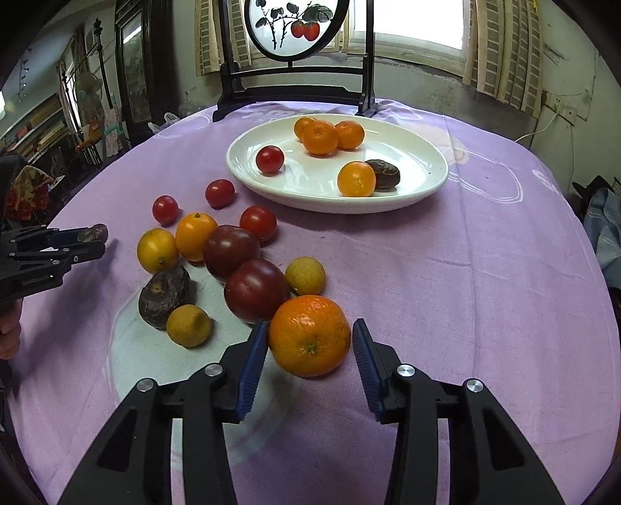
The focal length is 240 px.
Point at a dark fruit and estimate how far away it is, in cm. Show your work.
Pixel: (257, 288)
Edge pixels: (235, 315), (277, 266)
Size in the image = √((277 - 235)² + (315 - 266)²) = 65 px
True size ≈ 3.8 cm
Depth = focal length × true size / size in the image = 240 × 3.8 / 65 = 14.0 cm
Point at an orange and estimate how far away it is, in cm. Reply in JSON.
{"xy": [309, 335], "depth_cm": 10.8}
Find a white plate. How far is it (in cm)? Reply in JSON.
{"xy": [305, 185], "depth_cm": 23.3}
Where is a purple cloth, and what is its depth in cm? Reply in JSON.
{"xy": [481, 279], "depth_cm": 16.0}
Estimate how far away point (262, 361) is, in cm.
10.0
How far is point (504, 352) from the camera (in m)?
0.118
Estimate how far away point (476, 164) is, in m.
0.276
